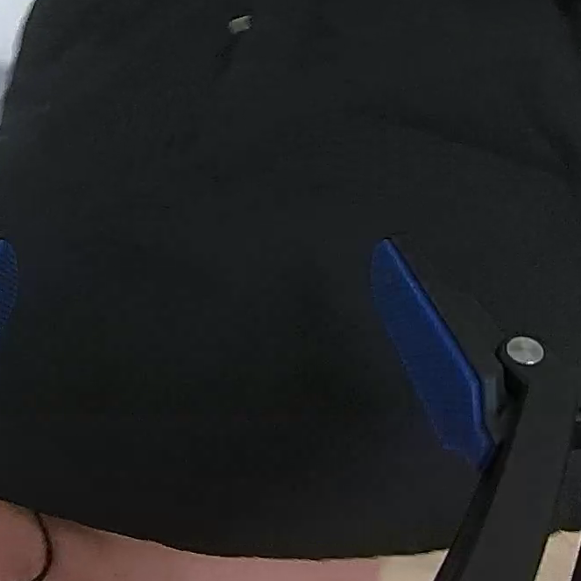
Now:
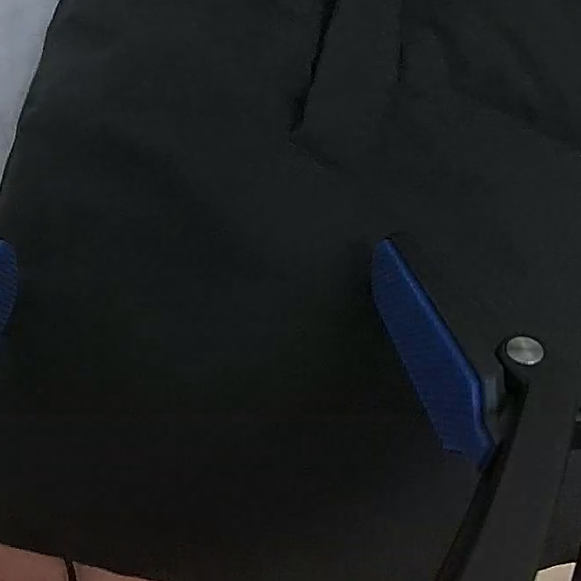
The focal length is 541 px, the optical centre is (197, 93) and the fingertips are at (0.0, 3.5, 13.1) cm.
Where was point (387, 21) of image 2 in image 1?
[287, 60]
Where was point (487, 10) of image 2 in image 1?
[388, 38]
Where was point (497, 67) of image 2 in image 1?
[396, 87]
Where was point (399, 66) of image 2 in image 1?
[304, 98]
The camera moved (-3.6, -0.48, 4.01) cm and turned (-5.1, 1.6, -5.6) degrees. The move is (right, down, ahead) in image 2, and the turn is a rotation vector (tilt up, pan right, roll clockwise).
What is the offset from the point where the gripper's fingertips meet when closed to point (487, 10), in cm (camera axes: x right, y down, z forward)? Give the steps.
Match in image 1: (388, 38)
Lens distortion: too large to triangulate
Estimated depth ≈ 19.8 cm
Right of the camera ≈ 12.0 cm
Down from the camera ≈ -3.4 cm
From the fingertips = (right, down, depth) - fingertips = (12.0, -3.4, 19.8) - (0.0, 3.5, 13.1) = (12.0, -6.9, 6.7) cm
Would closing now pinch that exact spot? no
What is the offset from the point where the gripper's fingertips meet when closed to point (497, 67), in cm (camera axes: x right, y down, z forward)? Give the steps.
Match in image 1: (396, 87)
Lens distortion: too large to triangulate
Estimated depth ≈ 18.4 cm
Right of the camera ≈ 11.5 cm
Down from the camera ≈ -1.0 cm
From the fingertips = (right, down, depth) - fingertips = (11.5, -1.0, 18.4) - (0.0, 3.5, 13.1) = (11.5, -4.5, 5.3) cm
Would closing now pinch that exact spot? no
